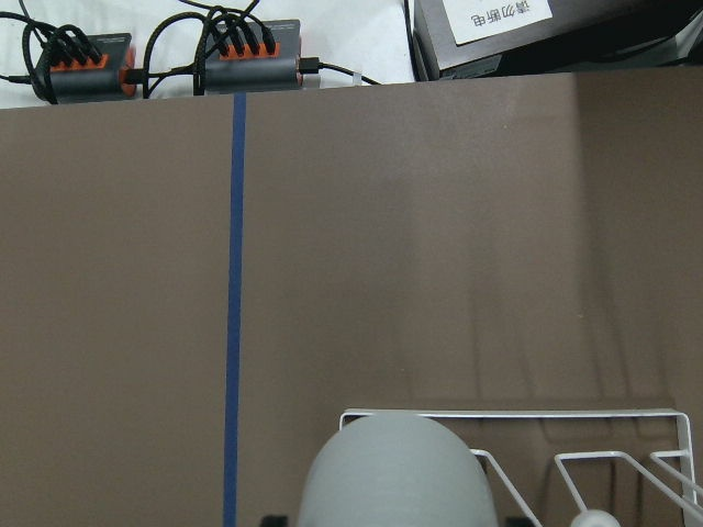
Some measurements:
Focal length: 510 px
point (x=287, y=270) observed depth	14.8 inches
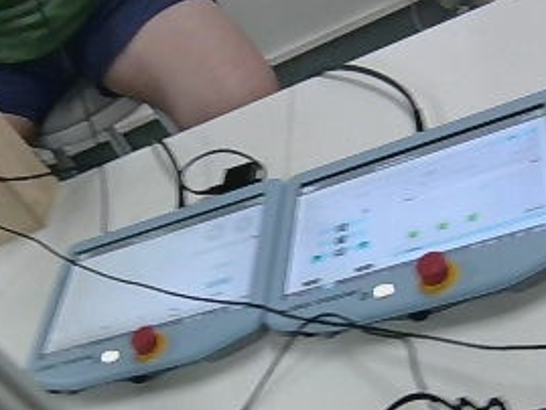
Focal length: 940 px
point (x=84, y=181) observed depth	51.5 inches
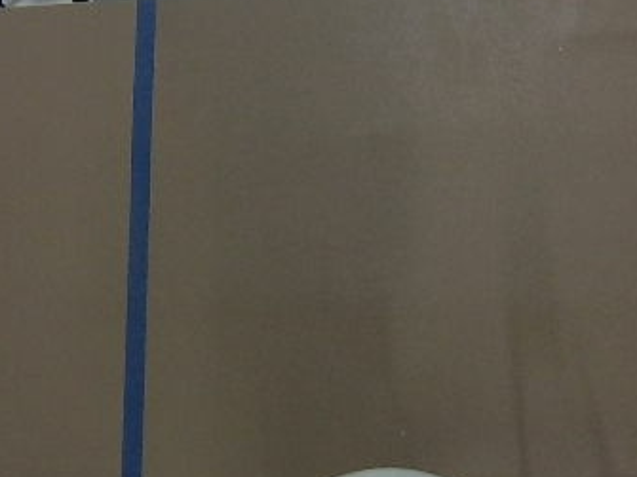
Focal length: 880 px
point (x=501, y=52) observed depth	16.1 inches
